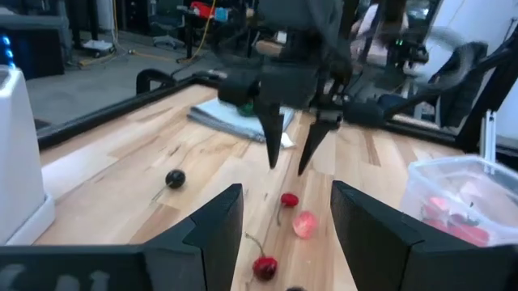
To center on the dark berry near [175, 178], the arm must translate left.
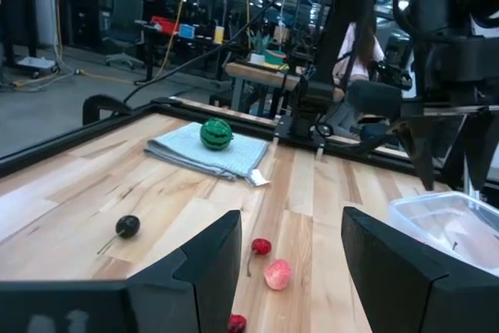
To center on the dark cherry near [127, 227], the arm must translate left.
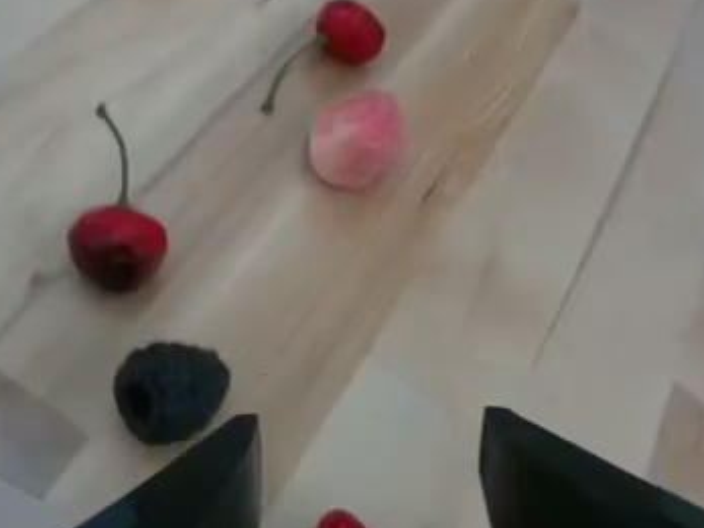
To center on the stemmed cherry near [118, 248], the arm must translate left.
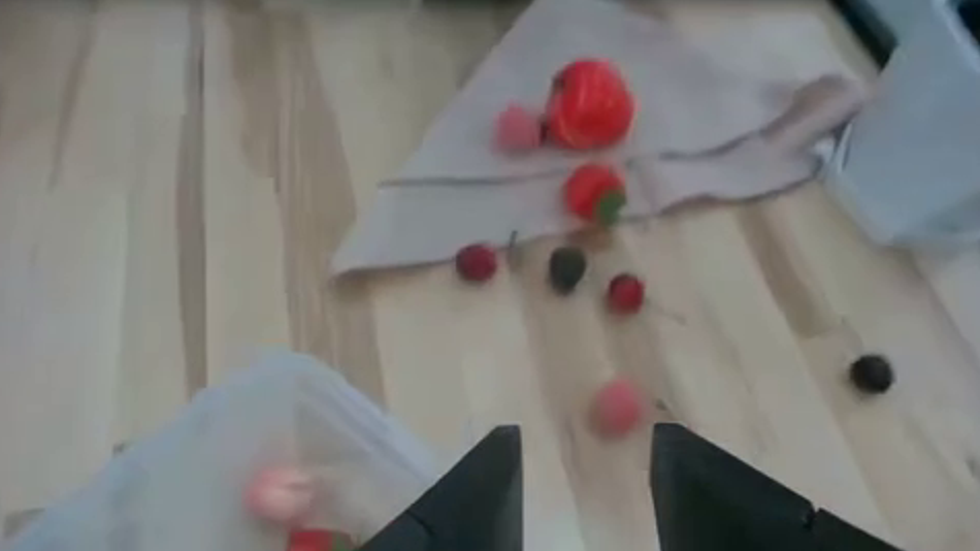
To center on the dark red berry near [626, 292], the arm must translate right.
